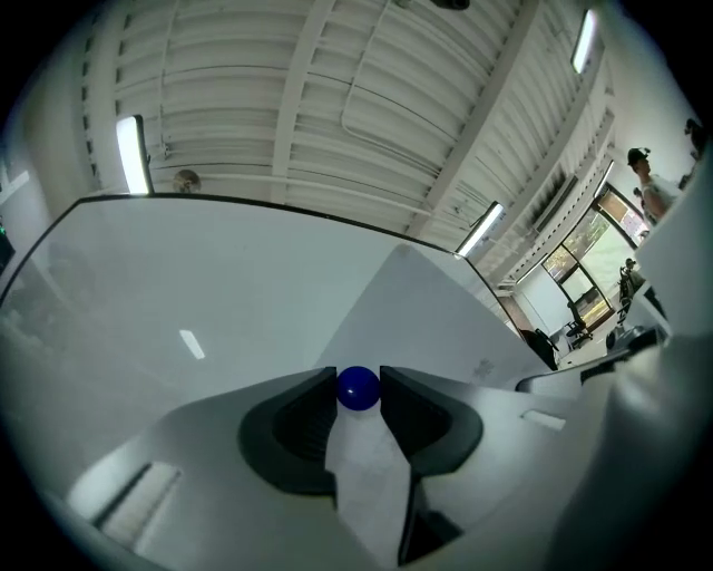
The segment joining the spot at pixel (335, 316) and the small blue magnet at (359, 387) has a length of 10.6 cm.
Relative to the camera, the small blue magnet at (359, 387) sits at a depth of 9.0 cm.
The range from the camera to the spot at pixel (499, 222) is 211.2 cm.
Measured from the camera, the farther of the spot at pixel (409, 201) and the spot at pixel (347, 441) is the spot at pixel (409, 201).
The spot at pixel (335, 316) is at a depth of 19.0 cm.
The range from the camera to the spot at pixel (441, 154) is 124.1 cm.
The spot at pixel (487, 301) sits 40.1 cm from the camera.
